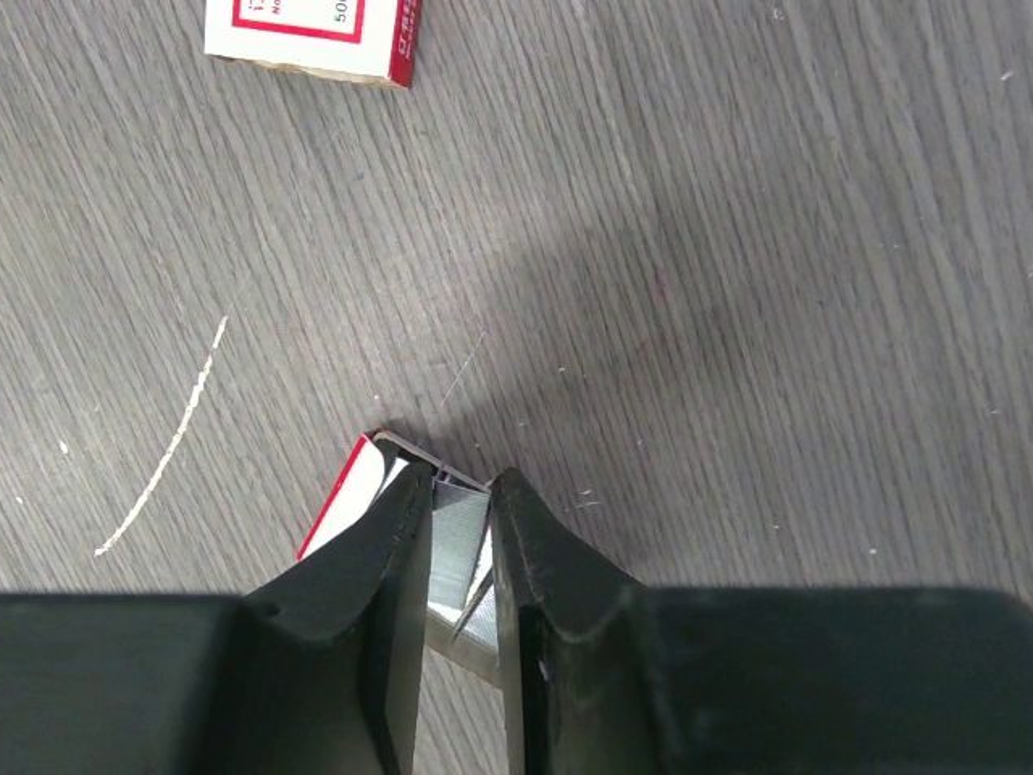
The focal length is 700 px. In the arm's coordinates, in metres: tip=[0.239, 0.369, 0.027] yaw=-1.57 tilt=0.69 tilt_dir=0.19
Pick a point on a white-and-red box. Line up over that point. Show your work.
White-and-red box: pixel (336, 39)
Spot straight below the gripper: (468, 461)
Gap right in the picture ≈ -0.023 m
Gap up in the picture ≈ 0.087 m
Picture right, in the arm's axes = (cos(yaw), sin(yaw)) = (cos(-1.57), sin(-1.57)) = (0.001, -1.000)
Picture up, in the arm's axes = (-sin(yaw), cos(yaw)) = (1.000, 0.001)
Move = gap right × picture right + gap up × picture up = -0.023 × (0.001, -1.000) + 0.087 × (1.000, 0.001) = (0.087, 0.023) m
Goal = tip + move = (0.239, 0.369) + (0.087, 0.023) = (0.326, 0.392) m
Distance to move = √(0.087² + 0.023²) = 0.090 m
Lined up before moving (within 0.02 m)? 0.090 ≥ 0.02, so no
